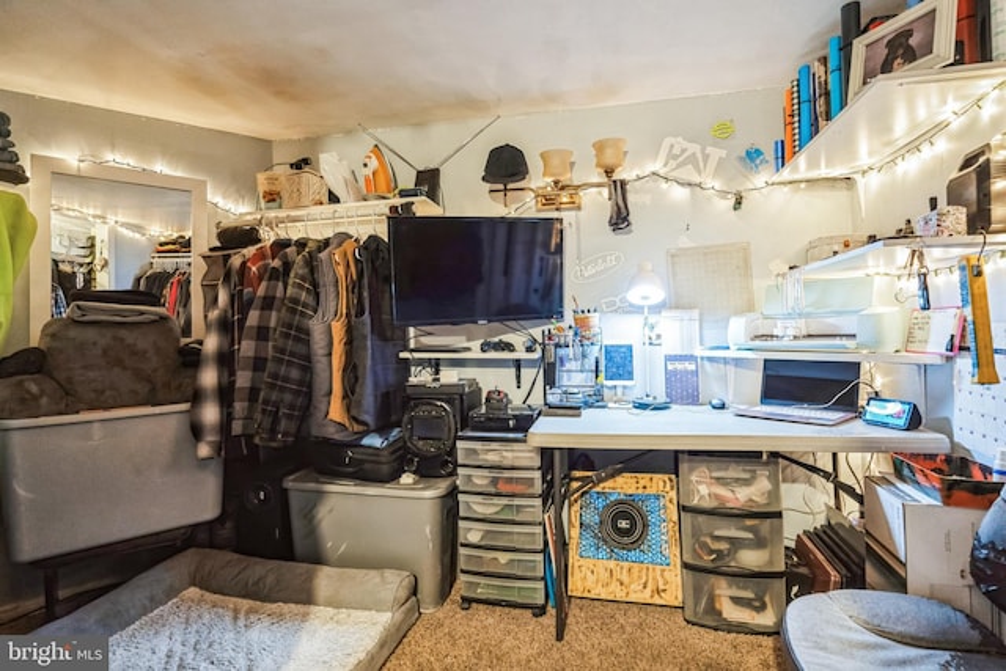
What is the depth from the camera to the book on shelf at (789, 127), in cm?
195.6
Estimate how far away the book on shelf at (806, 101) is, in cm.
180.9
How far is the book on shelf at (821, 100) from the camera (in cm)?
172.3
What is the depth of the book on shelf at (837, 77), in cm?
161.4
